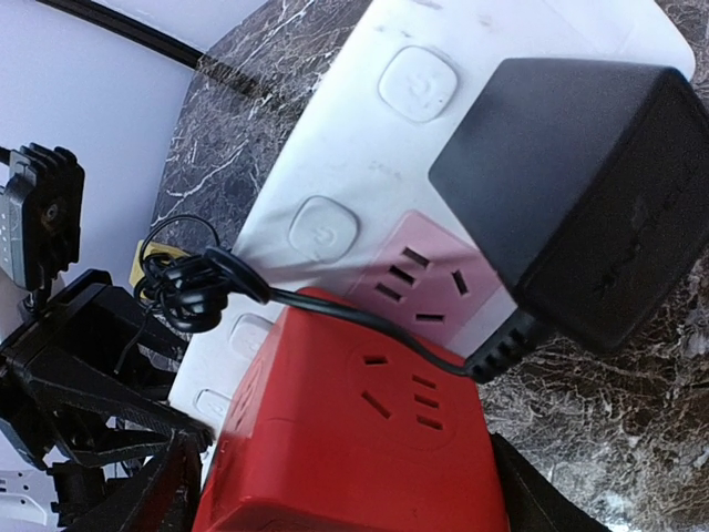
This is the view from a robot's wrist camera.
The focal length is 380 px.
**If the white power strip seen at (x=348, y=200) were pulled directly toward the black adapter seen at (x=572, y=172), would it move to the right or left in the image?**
Right.

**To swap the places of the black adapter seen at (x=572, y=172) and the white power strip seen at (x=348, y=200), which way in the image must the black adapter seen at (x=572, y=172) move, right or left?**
Left.

